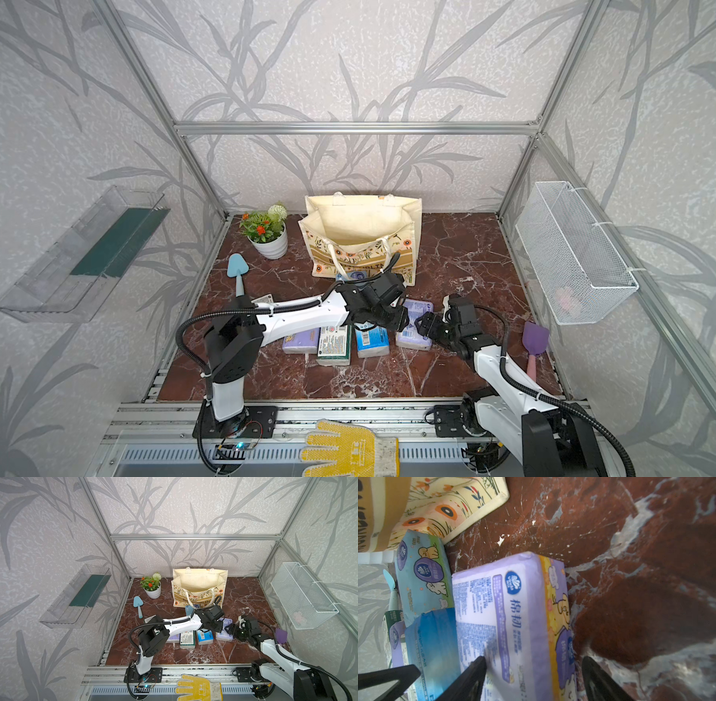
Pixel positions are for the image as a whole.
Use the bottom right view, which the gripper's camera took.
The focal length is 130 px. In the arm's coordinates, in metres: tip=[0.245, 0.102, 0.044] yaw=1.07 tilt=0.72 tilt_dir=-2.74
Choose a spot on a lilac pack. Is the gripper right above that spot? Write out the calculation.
Lilac pack: at (513, 603)
Going straight down, the gripper lands at: (533, 661)
Error right in the image ≈ 0.000 m
Error up in the image ≈ 0.043 m
Image right, in the arm's axes = (cos(yaw), sin(yaw)) = (cos(1.07), sin(1.07)) = (0.480, 0.877)
Image up, in the arm's axes = (-sin(yaw), cos(yaw)) = (-0.877, 0.480)
Move = error right × image right + error up × image up = 0.000 × (0.480, 0.877) + 0.043 × (-0.877, 0.480) = (-0.038, 0.021) m
Goal = tip + move = (0.245, 0.102) + (-0.038, 0.021) = (0.207, 0.123) m
Length of the move = √((-0.038)² + 0.021²) = 0.043 m
Lined up (within 0.02 m)? 0.043 ≥ 0.02, so no
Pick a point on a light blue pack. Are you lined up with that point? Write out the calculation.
Light blue pack: at (422, 578)
Going straight down, the gripper lands at: (533, 661)
Error right in the image ≈ -0.198 m
Error up in the image ≈ 0.062 m
Image right, in the arm's axes = (cos(yaw), sin(yaw)) = (cos(1.07), sin(1.07)) = (0.480, 0.877)
Image up, in the arm's axes = (-sin(yaw), cos(yaw)) = (-0.877, 0.480)
Move = error right × image right + error up × image up = -0.198 × (0.480, 0.877) + 0.062 × (-0.877, 0.480) = (-0.149, -0.144) m
Goal = tip + move = (0.245, 0.102) + (-0.149, -0.144) = (0.096, -0.042) m
Length of the move = √((-0.149)² + (-0.144)²) = 0.207 m
Lined up (within 0.02 m)? 0.207 ≥ 0.02, so no
